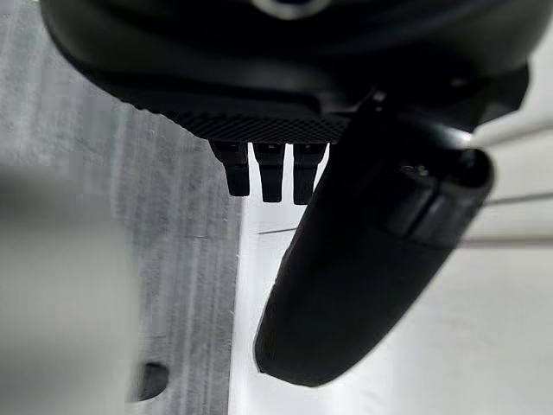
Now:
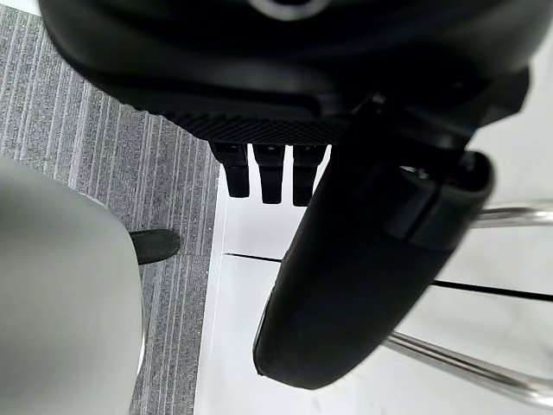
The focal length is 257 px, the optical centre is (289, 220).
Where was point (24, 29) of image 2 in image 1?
hidden
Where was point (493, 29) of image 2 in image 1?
on the gripper
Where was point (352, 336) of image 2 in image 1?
on the gripper
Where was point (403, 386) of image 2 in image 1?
[467, 296]
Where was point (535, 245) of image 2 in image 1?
out of view
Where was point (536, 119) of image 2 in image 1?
out of view
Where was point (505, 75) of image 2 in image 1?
on the gripper
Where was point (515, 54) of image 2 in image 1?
on the gripper
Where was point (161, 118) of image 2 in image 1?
hidden
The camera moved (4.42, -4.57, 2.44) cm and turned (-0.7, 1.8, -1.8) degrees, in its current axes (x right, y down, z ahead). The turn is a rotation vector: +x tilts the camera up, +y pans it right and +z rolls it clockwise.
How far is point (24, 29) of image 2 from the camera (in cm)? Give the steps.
In image 1: hidden, so can't triangulate
Estimated depth ≈ 46.8 cm
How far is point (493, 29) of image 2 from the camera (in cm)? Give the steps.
In image 1: it moves with the camera, so can't triangulate
Estimated depth ≈ 3.8 cm
